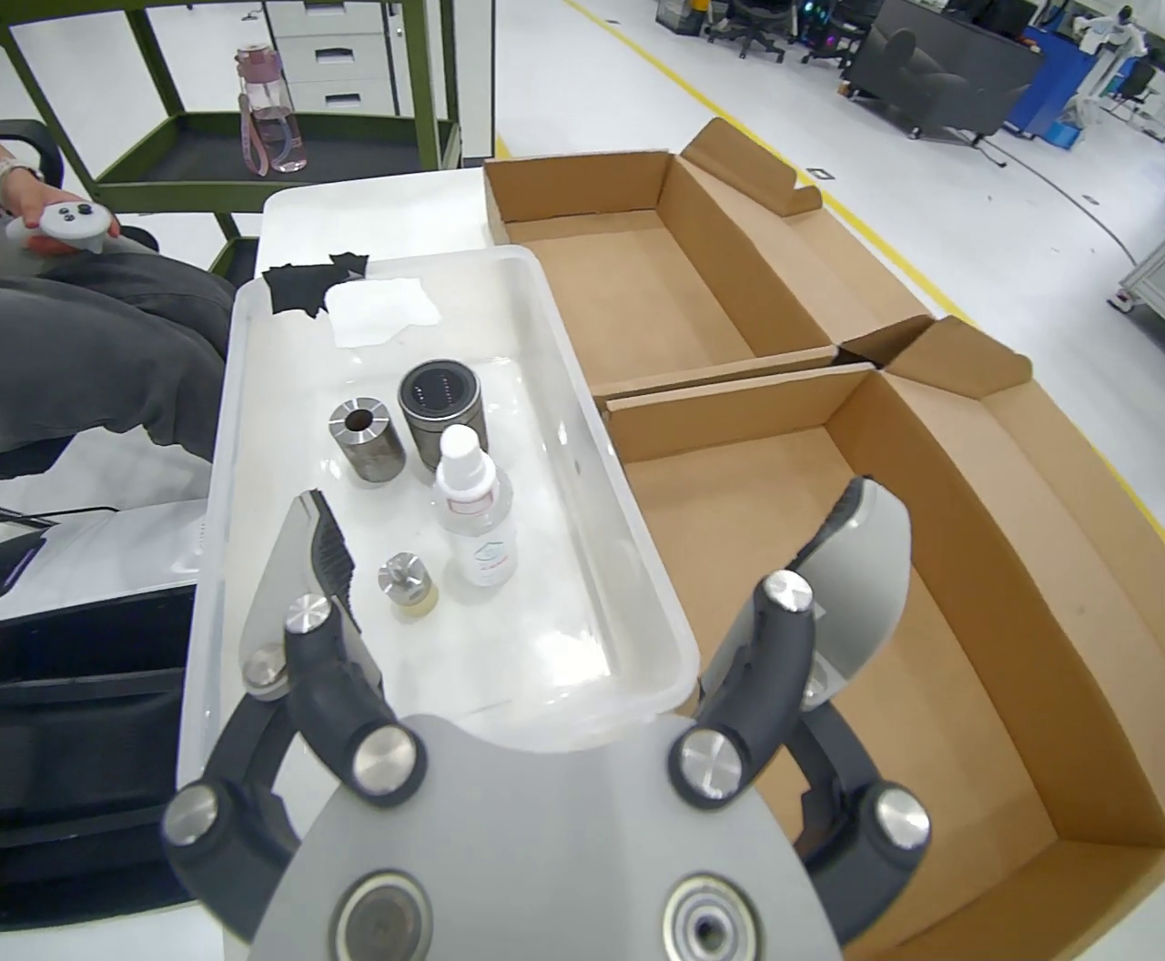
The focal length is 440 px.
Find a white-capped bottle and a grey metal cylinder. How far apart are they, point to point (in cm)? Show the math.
White-capped bottle: at (475, 495), depth ≈ 19.0 cm
Grey metal cylinder: at (361, 429), depth ≈ 29.7 cm
Gap in the image plane ≈ 10.7 cm
Depth gap = 29.7 - 19.0 = 10.7 cm
Straight-line distance = √(gap in the image plane² + depth gap²) = √(10.7² + 10.7²) = 15.1 cm
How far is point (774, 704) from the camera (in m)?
0.07
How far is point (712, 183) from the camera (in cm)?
47.2
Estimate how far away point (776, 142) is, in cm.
233.0
